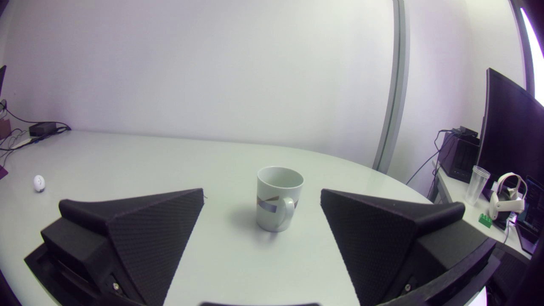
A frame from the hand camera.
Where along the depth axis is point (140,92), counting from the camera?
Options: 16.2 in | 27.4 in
27.4 in
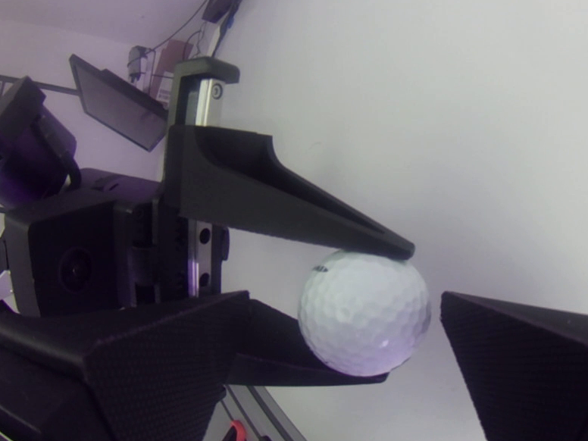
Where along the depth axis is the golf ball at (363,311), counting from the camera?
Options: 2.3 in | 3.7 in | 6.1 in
3.7 in
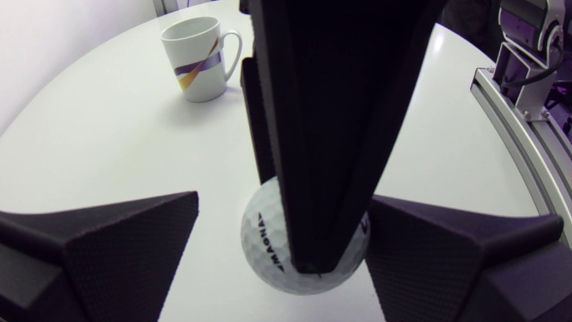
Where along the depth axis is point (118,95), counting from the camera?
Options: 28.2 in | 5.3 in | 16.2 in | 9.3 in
16.2 in
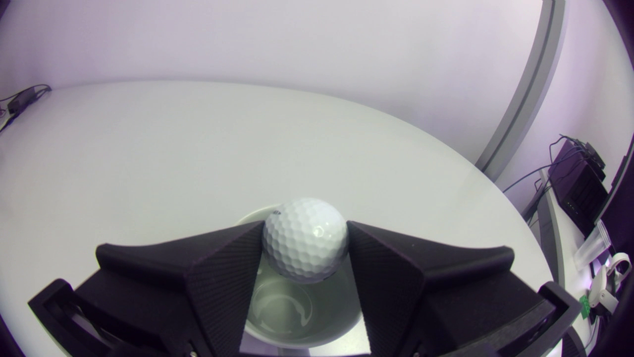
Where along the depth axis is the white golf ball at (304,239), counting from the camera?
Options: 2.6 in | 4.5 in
4.5 in
